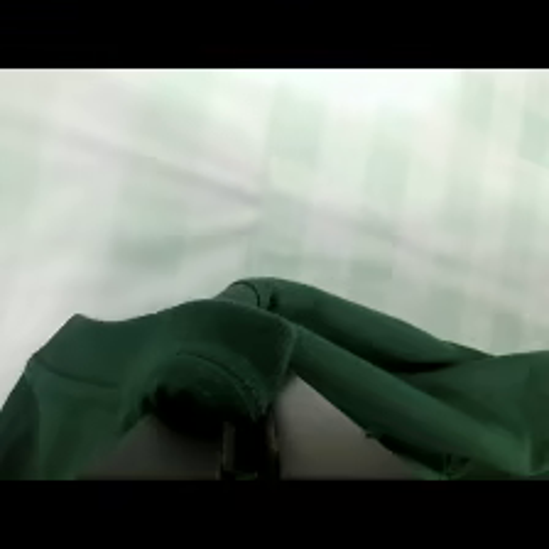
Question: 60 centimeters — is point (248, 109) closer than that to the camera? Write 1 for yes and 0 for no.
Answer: 1

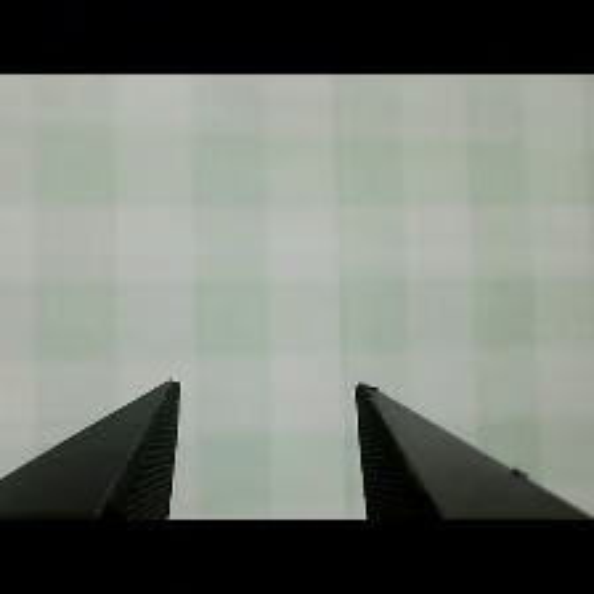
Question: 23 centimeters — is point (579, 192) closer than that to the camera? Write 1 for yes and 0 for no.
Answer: 0

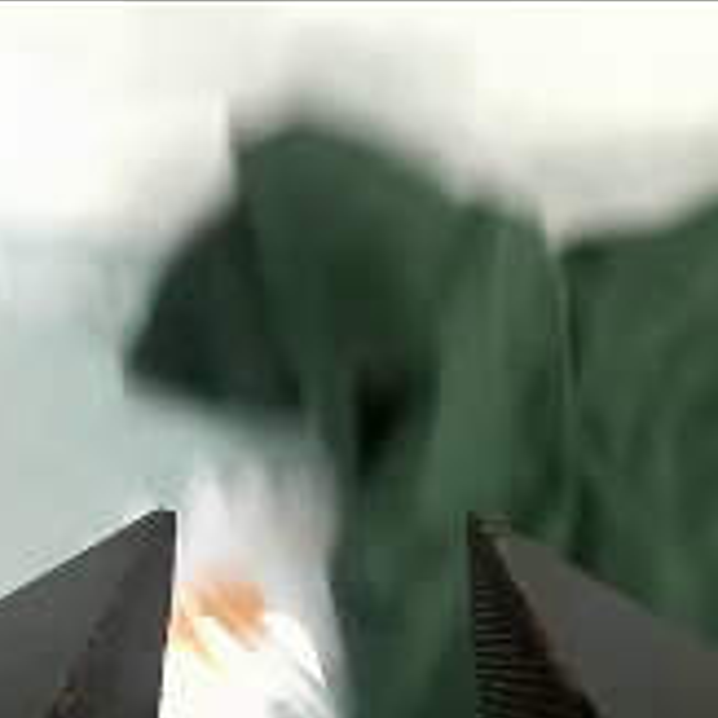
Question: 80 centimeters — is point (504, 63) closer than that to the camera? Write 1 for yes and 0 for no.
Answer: 1

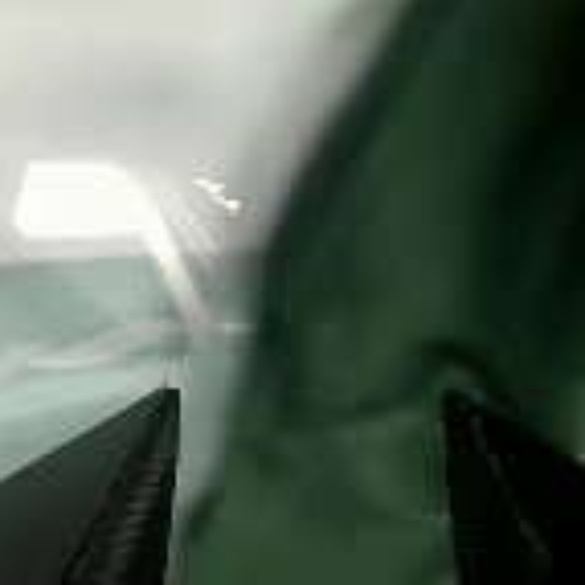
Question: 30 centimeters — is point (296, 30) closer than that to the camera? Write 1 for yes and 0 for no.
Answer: 1

